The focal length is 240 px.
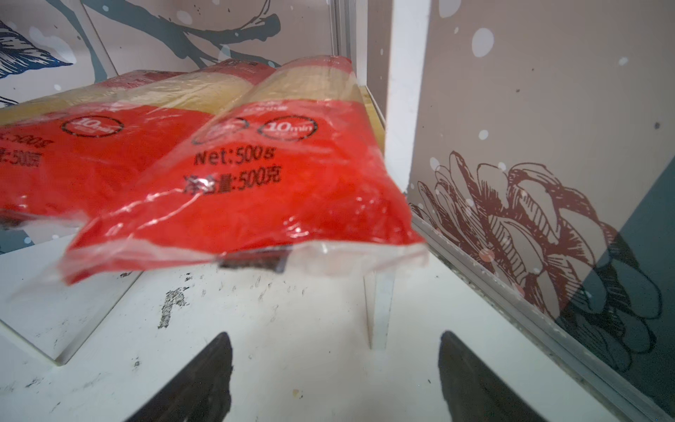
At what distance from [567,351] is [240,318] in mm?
321

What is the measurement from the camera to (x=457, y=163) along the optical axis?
0.303 metres

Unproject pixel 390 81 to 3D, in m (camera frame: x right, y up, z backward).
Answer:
(0.019, 0.042, -0.084)

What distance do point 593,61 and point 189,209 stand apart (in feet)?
0.870

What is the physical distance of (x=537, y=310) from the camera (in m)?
0.264

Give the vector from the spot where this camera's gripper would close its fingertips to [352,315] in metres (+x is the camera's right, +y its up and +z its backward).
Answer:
(0.017, -0.047, -0.135)

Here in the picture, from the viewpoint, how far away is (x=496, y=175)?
10.29 inches

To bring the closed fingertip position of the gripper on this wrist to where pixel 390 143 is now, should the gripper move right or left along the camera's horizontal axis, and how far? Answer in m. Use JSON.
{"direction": "right", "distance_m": 0.023}

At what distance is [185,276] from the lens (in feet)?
0.927

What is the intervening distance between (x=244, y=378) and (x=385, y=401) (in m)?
0.112

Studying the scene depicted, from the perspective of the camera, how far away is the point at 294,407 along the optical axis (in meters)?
0.175

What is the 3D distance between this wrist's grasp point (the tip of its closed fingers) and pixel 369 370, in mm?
123

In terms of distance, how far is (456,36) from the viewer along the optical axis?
0.826 feet

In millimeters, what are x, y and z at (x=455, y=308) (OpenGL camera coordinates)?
(114, -90, -226)

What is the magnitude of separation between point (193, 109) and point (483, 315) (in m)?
0.280

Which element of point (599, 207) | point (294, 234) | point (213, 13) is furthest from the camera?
point (213, 13)

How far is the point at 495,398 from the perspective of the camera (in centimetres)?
6.3

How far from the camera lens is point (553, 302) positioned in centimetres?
24.7

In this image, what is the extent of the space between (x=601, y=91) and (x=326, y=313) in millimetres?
274

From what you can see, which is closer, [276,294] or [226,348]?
[226,348]

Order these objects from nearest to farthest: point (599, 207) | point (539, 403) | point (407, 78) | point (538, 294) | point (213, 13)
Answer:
1. point (407, 78)
2. point (539, 403)
3. point (599, 207)
4. point (538, 294)
5. point (213, 13)

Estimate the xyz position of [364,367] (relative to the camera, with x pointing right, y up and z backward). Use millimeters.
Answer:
(23, -122, -192)

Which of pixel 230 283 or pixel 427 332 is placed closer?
pixel 427 332

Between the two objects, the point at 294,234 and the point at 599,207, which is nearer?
the point at 294,234

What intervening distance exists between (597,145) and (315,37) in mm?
412

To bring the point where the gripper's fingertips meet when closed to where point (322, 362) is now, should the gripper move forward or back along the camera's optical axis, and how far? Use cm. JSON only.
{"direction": "forward", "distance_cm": 10.4}

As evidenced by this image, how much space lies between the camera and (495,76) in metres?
0.230
